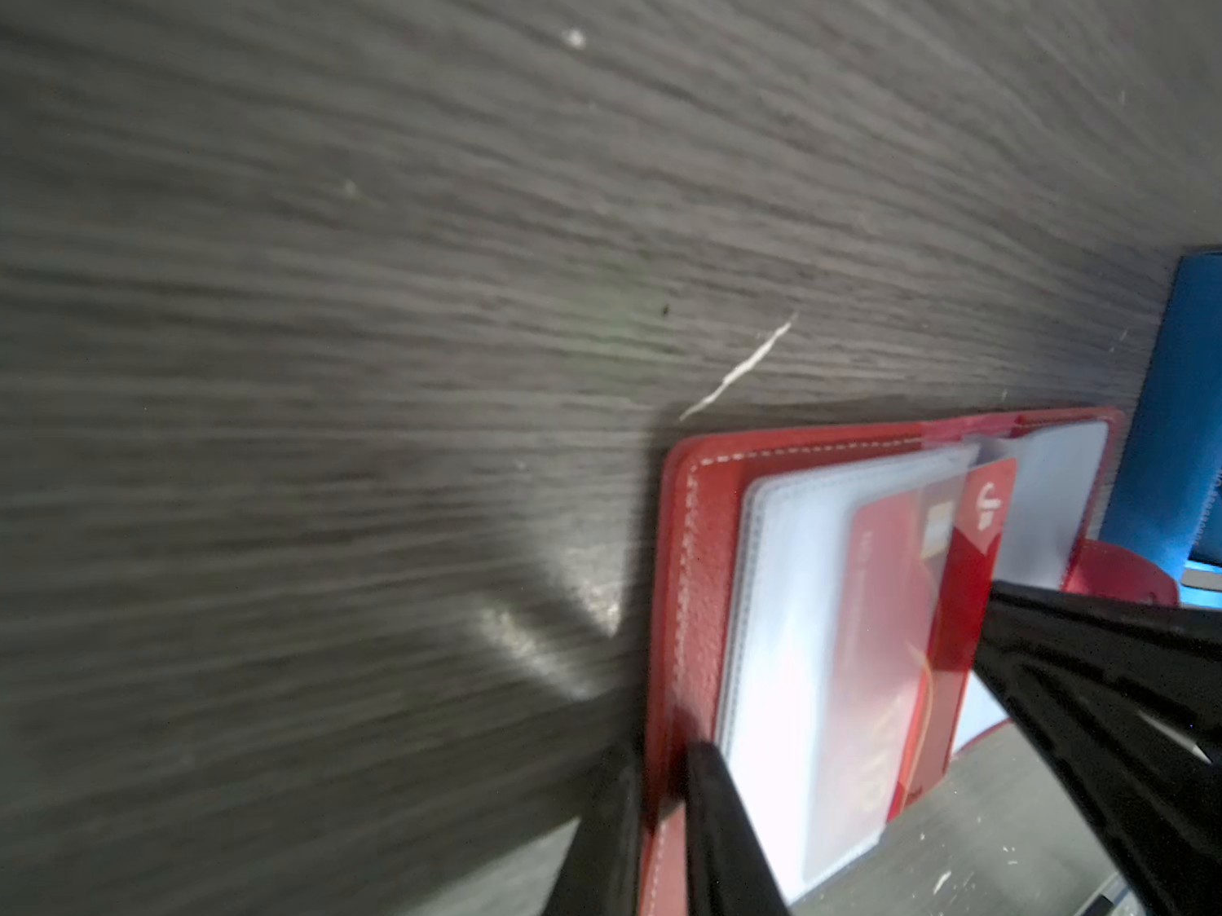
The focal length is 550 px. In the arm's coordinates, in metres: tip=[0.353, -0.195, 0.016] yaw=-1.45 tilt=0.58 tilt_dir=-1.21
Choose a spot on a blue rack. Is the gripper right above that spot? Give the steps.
Blue rack: at (1177, 404)
Where the gripper would land: (644, 786)
Offset right in the picture ≈ 0.190 m
Offset up in the picture ≈ 0.041 m
Picture right, in the arm's axes = (cos(yaw), sin(yaw)) = (cos(-1.45), sin(-1.45)) = (0.121, -0.993)
Picture up, in the arm's axes = (-sin(yaw), cos(yaw)) = (0.993, 0.121)
Move = offset right × picture right + offset up × picture up = 0.190 × (0.121, -0.993) + 0.041 × (0.993, 0.121) = (0.064, -0.184) m
Goal = tip + move = (0.353, -0.195) + (0.064, -0.184) = (0.417, -0.379) m
Length of the move = √(0.064² + (-0.184)²) = 0.195 m
Lined up (within 0.02 m)? 0.195 ≥ 0.02, so no
